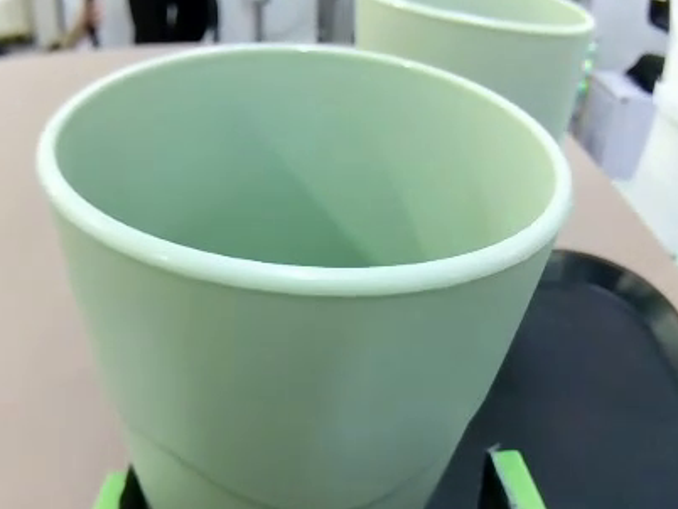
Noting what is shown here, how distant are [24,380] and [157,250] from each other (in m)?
0.225

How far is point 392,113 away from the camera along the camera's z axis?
0.128 m

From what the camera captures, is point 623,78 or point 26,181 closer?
point 26,181

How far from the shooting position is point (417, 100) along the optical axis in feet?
0.406

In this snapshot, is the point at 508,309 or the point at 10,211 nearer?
the point at 508,309

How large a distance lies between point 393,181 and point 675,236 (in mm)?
590

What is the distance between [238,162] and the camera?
13.5 centimetres

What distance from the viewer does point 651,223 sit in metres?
0.622

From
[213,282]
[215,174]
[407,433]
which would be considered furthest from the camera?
[215,174]

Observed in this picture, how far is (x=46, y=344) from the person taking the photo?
268mm

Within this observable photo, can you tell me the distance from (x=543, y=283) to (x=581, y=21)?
169 millimetres

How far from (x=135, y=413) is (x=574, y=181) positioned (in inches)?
16.77

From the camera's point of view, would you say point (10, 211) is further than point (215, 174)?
Yes

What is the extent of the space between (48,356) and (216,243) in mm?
170

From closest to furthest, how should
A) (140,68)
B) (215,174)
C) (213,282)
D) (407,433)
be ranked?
(213,282)
(407,433)
(140,68)
(215,174)

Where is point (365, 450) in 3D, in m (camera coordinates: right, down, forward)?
(0.004, 0.029, 0.088)

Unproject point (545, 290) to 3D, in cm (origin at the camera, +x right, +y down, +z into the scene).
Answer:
(11.7, 1.9, 33.1)

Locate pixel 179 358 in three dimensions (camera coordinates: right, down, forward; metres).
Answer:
(-0.021, 0.013, 0.076)

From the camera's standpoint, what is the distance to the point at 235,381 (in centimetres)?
7.6

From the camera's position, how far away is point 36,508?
19.8cm

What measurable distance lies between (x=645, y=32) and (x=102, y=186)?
294.1 cm

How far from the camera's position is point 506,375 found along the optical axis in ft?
0.909

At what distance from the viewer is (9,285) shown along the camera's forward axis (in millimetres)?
299
